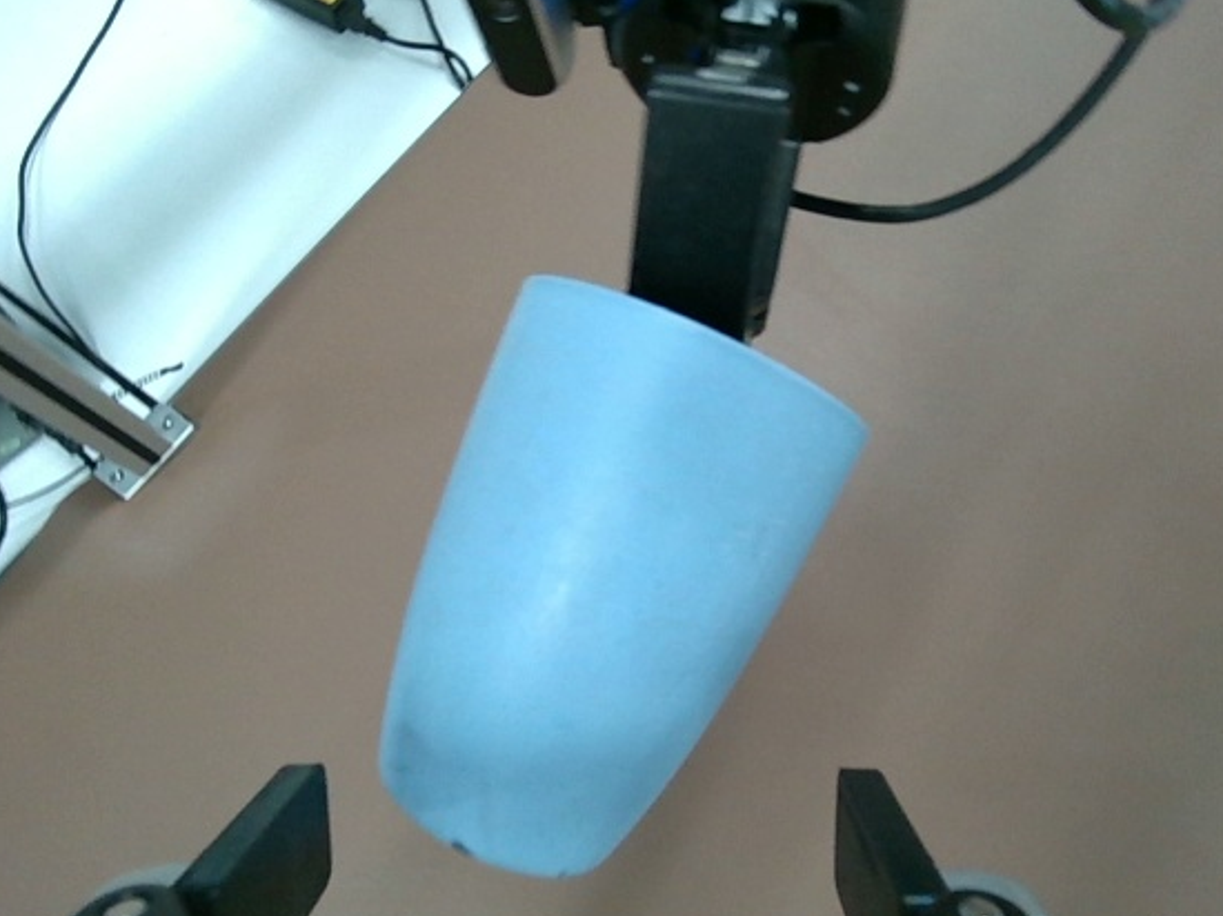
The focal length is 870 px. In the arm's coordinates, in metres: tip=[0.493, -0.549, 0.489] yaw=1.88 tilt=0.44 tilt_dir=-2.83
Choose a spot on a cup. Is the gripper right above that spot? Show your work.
Cup: pixel (617, 599)
Where the gripper would land: (584, 819)
Error right in the image ≈ 0.007 m
Error up in the image ≈ 0.040 m
Image right, in the arm's axes = (cos(yaw), sin(yaw)) = (cos(1.88), sin(1.88)) = (-0.304, 0.953)
Image up, in the arm's axes = (-sin(yaw), cos(yaw)) = (-0.953, -0.304)
Move = error right × image right + error up × image up = 0.007 × (-0.304, 0.953) + 0.040 × (-0.953, -0.304) = (-0.040, -0.005) m
Target = tip + move = (0.493, -0.549) + (-0.040, -0.005) = (0.453, -0.554) m
Length of the move = √((-0.040)² + (-0.005)²) = 0.040 m
Lined up (within 0.02 m)? 0.040 ≥ 0.02, so no
